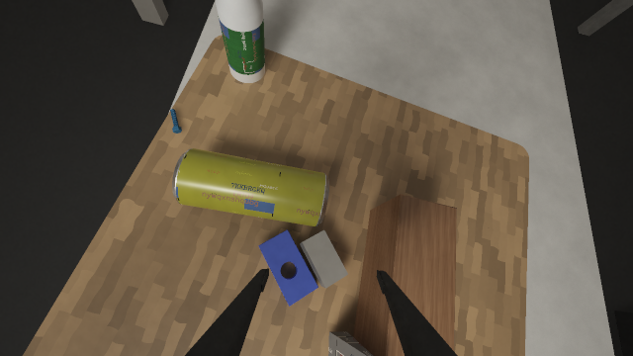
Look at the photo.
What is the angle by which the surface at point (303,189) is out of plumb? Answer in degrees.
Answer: 90 degrees
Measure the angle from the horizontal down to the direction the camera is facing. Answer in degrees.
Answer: 70 degrees
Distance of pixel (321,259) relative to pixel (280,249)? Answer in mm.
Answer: 40 mm
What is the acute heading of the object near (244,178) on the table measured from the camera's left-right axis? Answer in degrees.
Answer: 8 degrees
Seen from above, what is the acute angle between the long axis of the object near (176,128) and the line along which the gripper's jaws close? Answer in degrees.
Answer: 70 degrees
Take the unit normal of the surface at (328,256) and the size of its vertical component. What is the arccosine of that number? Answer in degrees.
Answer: 0 degrees
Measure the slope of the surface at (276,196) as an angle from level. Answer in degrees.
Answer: 23 degrees
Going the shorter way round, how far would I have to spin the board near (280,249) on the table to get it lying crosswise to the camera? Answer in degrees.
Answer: 60 degrees
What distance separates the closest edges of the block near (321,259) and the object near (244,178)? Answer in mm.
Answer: 6 mm
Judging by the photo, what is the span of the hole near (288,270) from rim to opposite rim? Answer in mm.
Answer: 16 mm
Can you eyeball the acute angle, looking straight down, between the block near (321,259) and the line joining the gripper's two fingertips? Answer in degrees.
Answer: 60 degrees
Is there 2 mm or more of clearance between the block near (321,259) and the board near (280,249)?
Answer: Yes
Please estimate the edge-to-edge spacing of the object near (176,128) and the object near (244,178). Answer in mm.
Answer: 43 mm
